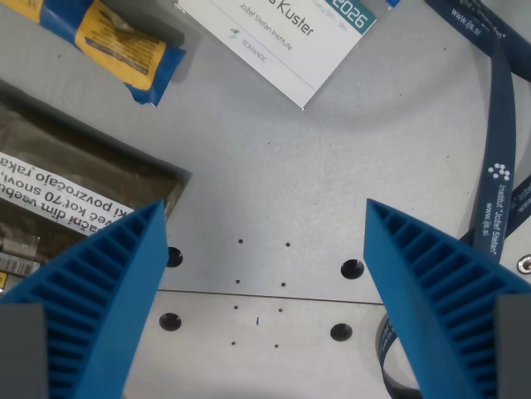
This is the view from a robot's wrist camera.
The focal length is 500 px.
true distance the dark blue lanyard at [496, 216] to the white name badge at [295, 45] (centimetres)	18.6
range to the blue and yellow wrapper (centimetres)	29.6
